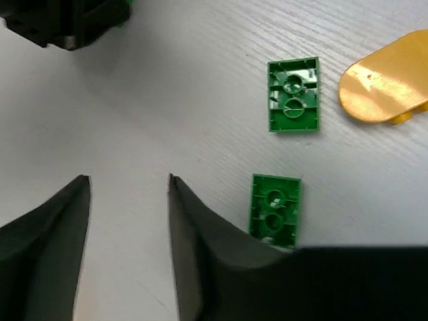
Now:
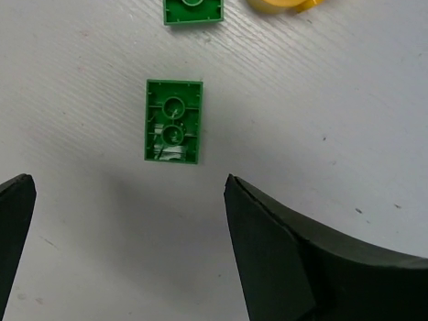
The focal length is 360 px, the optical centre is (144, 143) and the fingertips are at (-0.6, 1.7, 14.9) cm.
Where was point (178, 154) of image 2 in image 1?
[278, 238]
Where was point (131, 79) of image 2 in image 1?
[241, 171]
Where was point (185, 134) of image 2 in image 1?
[284, 222]
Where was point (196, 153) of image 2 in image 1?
[294, 238]
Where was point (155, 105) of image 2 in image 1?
[259, 194]
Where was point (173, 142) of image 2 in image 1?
[274, 228]
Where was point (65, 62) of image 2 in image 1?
[189, 154]
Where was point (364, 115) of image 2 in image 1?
out of view
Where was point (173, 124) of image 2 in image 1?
[274, 212]
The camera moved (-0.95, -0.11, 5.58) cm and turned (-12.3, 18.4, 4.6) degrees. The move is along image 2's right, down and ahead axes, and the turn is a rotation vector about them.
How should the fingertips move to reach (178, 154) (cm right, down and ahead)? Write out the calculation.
Same point in image 1: (278, 238)
Lens distortion: small, but there's too little parallax to triangulate reliably
Estimated depth ≈ 21.4 cm
Right of the camera = (x - centre x) * depth / focal length = (178 - 144) * 21.4 / 360 = 2.0 cm
Down from the camera = (y - centre y) * depth / focal length = (154 - 143) * 21.4 / 360 = 0.7 cm
From the fingertips = (right, down, depth) - fingertips = (2.0, 0.7, 21.4) - (-0.6, 1.7, 14.9) = (2.6, -1.0, 6.5) cm
Would the fingertips close on that exact spot? no
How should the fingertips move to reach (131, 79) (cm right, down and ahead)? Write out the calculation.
Same point in image 1: (241, 171)
Lens distortion: small
With the camera's turn undone = (241, 171) rotated by (12.3, -18.4, -4.6) degrees = (122, 90)
Disparity in y = 90 - 79 = 11 px
Pixels from centre = 90 - 143 = -53 px
Depth = (focal length * move down - pixels from centre * move ahead) / disparity = (360 * (-0.11) - (-53) * 5.58) / 11 = (-39.6 - (-295.74)) / 11 = 256.14 / 11 = 23.3 cm
Right of the camera = (x - centre x) * depth / focal length = (131 - 144) * 23.3 / 360 = -0.8 cm
Down from the camera = (y - centre y) * depth / focal length = (79 - 143) * 23.3 / 360 = -4.1 cm
From the fingertips = (right, down, depth) - fingertips = (-0.8, -4.1, 23.3) - (-0.6, 1.7, 14.9) = (-0.2, -5.8, 8.4) cm
Would the fingertips close on that exact spot? no
